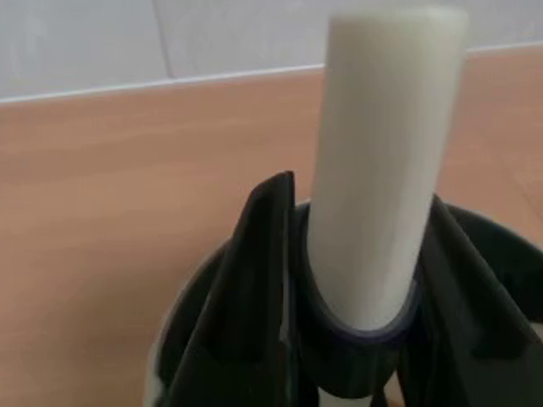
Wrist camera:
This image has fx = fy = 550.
- Compute the depth of pixel (89, 22) in camera coordinates. (Unit: millimeters) Leave out the unit.
= 620
- Checking: how far is pixel (109, 124) from pixel (47, 293) (millimeters)? Leave out the unit.
= 225
- camera to pixel (528, 32) distance pls
(Unit: millimeters) Leave out the unit.
= 719
- From this vantage point, how far off is pixel (47, 293) (millimeters)? Leave out the unit.
= 429
